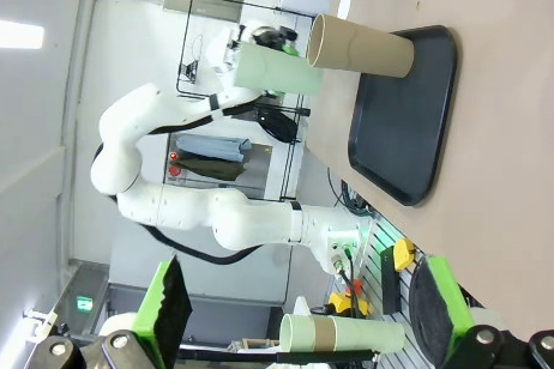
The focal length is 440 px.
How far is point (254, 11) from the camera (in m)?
4.273
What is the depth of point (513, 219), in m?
0.404
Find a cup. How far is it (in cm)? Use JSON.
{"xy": [343, 44], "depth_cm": 63.0}
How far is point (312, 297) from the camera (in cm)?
379.1
